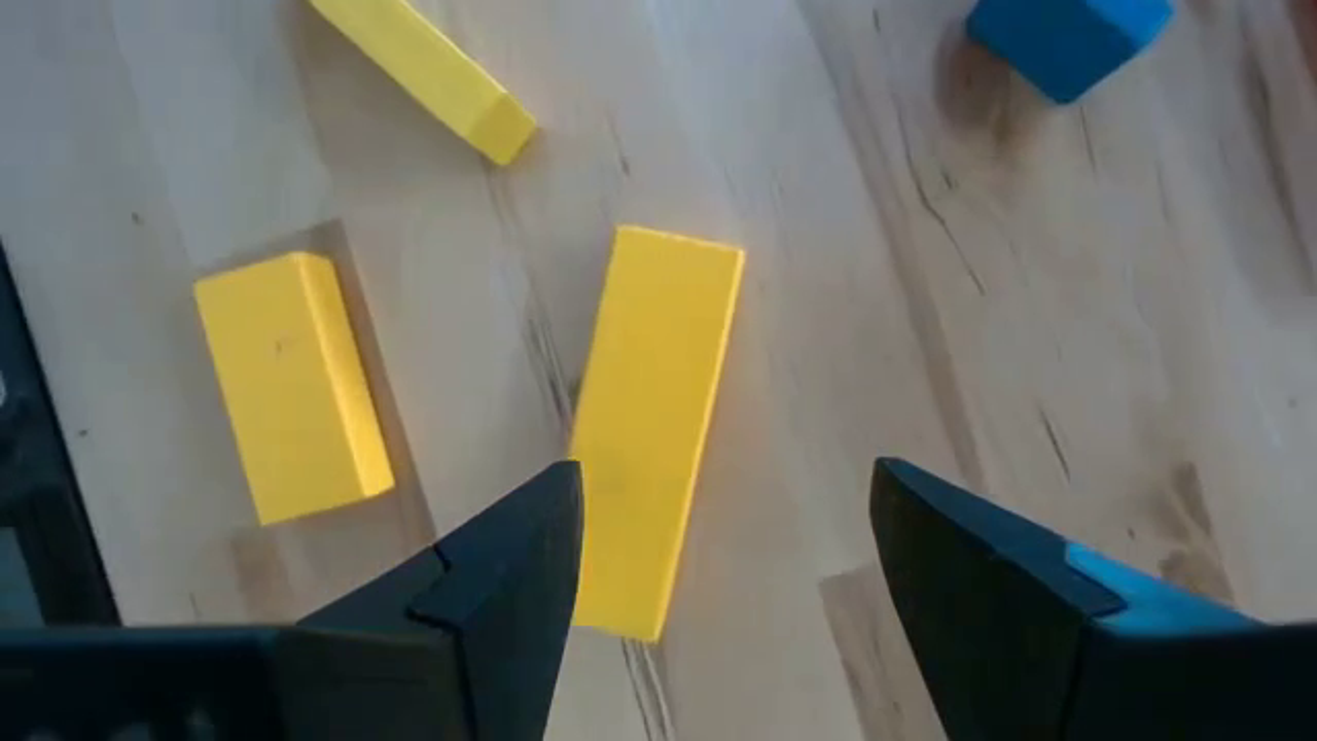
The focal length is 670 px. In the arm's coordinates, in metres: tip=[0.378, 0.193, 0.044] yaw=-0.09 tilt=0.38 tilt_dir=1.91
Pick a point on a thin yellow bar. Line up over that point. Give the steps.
Thin yellow bar: pixel (416, 73)
Where the gripper would land: (749, 447)
Gap right in the picture ≈ -0.069 m
Gap up in the picture ≈ 0.082 m
Picture right, in the arm's axes = (cos(yaw), sin(yaw)) = (cos(-0.09), sin(-0.09)) = (0.996, -0.090)
Picture up, in the arm's axes = (-sin(yaw), cos(yaw)) = (0.090, 0.996)
Move = gap right * picture right + gap up * picture up = -0.069 * (0.996, -0.090) + 0.082 * (0.090, 0.996) = (-0.061, 0.088) m
Target = tip + move = (0.378, 0.193) + (-0.061, 0.088) = (0.317, 0.281) m
Length of the move = sqrt((-0.061)^2 + 0.088^2) = 0.107 m
Lined up before moving (within 0.02 m)? 0.107 >= 0.02, so no
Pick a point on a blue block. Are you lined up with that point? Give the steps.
Blue block: pixel (1069, 36)
Where the gripper would land: (749, 447)
Gap right in the picture ≈ 0.063 m
Gap up in the picture ≈ 0.084 m
Picture right, in the arm's axes = (cos(yaw), sin(yaw)) = (cos(-0.09), sin(-0.09)) = (0.996, -0.090)
Picture up, in the arm's axes = (-sin(yaw), cos(yaw)) = (0.090, 0.996)
Move = gap right * picture right + gap up * picture up = 0.063 * (0.996, -0.090) + 0.084 * (0.090, 0.996) = (0.070, 0.078) m
Target = tip + move = (0.378, 0.193) + (0.070, 0.078) = (0.448, 0.271) m
Length of the move = sqrt(0.070^2 + 0.078^2) = 0.105 m
Lined up (within 0.02 m)? 0.105 >= 0.02, so no
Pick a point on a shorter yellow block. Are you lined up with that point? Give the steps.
Shorter yellow block: pixel (295, 385)
Where the gripper would land: (749, 447)
Gap right in the picture ≈ -0.105 m
Gap up in the picture ≈ 0.015 m
Picture right, in the arm's axes = (cos(yaw), sin(yaw)) = (cos(-0.09), sin(-0.09)) = (0.996, -0.090)
Picture up, in the arm's axes = (-sin(yaw), cos(yaw)) = (0.090, 0.996)
Move = gap right * picture right + gap up * picture up = -0.105 * (0.996, -0.090) + 0.015 * (0.090, 0.996) = (-0.103, 0.024) m
Target = tip + move = (0.378, 0.193) + (-0.103, 0.024) = (0.275, 0.217) m
Length of the move = sqrt((-0.103)^2 + 0.024^2) = 0.106 m
Lined up (within 0.02 m)? 0.106 >= 0.02, so no
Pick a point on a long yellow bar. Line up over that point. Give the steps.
Long yellow bar: pixel (653, 425)
Where the gripper would land: (749, 447)
Gap right in the picture ≈ -0.020 m
Gap up in the picture ≈ 0.006 m
Picture right, in the arm's axes = (cos(yaw), sin(yaw)) = (cos(-0.09), sin(-0.09)) = (0.996, -0.090)
Picture up, in the arm's axes = (-sin(yaw), cos(yaw)) = (0.090, 0.996)
Move = gap right * picture right + gap up * picture up = -0.020 * (0.996, -0.090) + 0.006 * (0.090, 0.996) = (-0.019, 0.008) m
Target = tip + move = (0.378, 0.193) + (-0.019, 0.008) = (0.359, 0.201) m
Length of the move = sqrt((-0.019)^2 + 0.008^2) = 0.021 m
Lined up before moving (within 0.02 m)? 0.021 >= 0.02, so no
